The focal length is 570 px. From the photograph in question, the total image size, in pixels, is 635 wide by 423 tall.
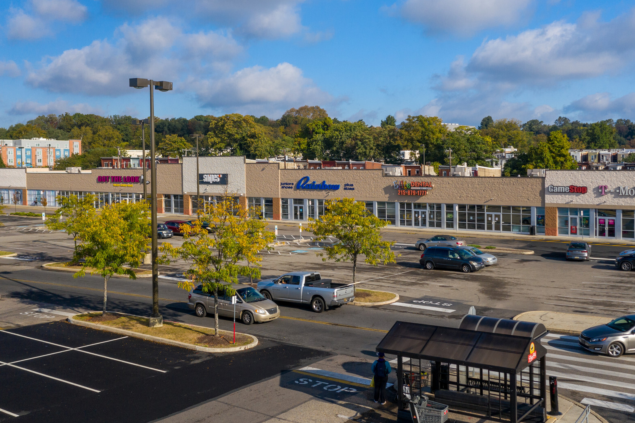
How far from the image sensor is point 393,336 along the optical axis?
1432cm

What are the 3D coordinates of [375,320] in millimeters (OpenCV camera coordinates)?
(2567, 4785, 25178)

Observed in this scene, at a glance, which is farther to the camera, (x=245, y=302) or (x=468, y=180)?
(x=468, y=180)

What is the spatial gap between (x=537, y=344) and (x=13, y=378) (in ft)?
51.6

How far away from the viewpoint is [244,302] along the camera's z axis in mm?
25297

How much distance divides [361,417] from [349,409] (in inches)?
22.3

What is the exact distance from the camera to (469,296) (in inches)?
1187

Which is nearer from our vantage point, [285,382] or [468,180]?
[285,382]

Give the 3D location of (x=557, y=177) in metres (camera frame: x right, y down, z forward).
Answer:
(23.68, -3.33, 55.26)

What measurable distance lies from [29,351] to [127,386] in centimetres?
628

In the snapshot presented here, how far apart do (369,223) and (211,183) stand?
50.7 meters

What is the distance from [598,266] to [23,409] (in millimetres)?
36900

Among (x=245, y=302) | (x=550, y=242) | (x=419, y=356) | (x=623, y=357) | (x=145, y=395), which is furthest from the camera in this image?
(x=550, y=242)

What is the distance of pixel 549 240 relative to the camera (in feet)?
178

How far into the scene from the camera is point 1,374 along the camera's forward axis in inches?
744

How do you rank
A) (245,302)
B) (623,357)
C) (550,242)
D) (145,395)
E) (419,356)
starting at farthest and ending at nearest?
(550,242) → (245,302) → (623,357) → (145,395) → (419,356)

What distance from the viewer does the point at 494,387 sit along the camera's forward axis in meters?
15.0

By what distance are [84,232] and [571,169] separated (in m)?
50.0

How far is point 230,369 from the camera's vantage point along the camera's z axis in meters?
18.8

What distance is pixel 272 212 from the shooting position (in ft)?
244

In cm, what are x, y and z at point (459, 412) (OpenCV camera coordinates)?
(360, 508, 1442)

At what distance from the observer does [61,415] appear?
603 inches
